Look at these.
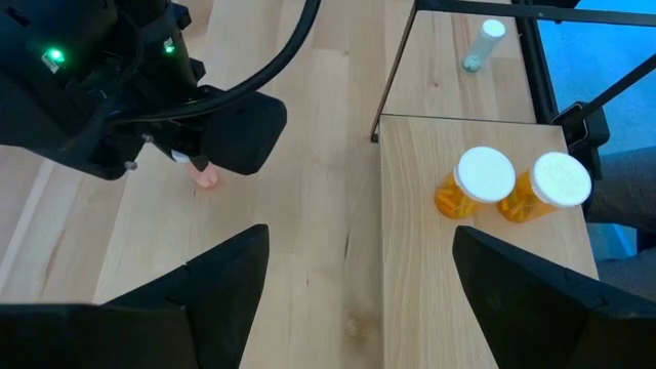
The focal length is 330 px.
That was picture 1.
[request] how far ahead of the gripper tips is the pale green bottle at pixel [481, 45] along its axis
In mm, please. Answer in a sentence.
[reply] Ignoring sideways offset, the pale green bottle at pixel [481, 45] is ahead of the fingertips along the gripper's axis by 329 mm.
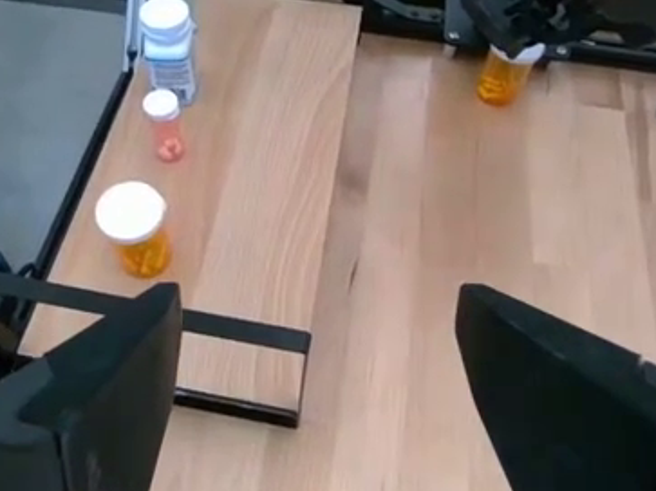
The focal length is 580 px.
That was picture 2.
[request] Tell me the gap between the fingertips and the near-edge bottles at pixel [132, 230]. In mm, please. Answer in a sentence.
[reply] The distance separating the near-edge bottles at pixel [132, 230] from the fingertips is 284 mm.
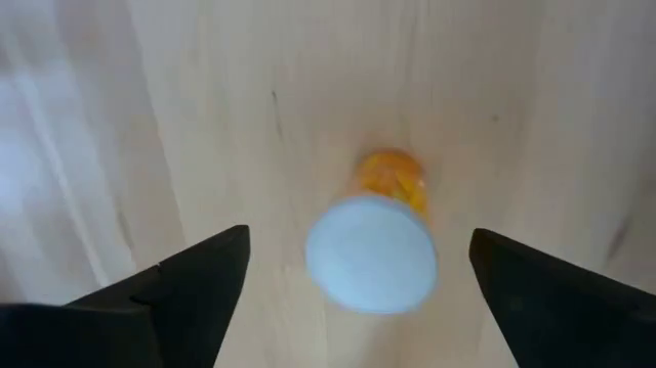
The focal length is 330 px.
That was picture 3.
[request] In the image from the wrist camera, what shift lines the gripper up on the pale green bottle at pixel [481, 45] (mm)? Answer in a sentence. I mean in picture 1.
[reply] You point straight at the pale green bottle at pixel [481, 45] after moving 168 mm to the right and 81 mm up.
